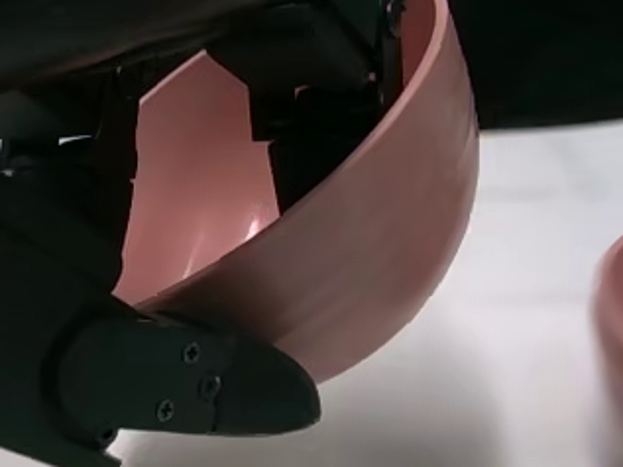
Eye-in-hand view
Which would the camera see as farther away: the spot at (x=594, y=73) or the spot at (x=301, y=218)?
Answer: The more distant is the spot at (x=594, y=73).
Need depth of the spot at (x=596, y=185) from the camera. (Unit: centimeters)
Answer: About 39.4cm from the camera.
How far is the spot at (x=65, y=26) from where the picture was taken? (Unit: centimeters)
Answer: Its depth is about 7.2cm.
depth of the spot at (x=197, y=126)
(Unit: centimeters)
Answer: About 23.2cm.
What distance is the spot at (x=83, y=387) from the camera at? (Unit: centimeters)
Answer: Close to 10.1cm.
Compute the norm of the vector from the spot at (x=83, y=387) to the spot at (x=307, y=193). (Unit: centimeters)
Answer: About 5.7cm apart.
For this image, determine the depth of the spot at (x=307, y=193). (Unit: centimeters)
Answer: Its depth is about 14.2cm.
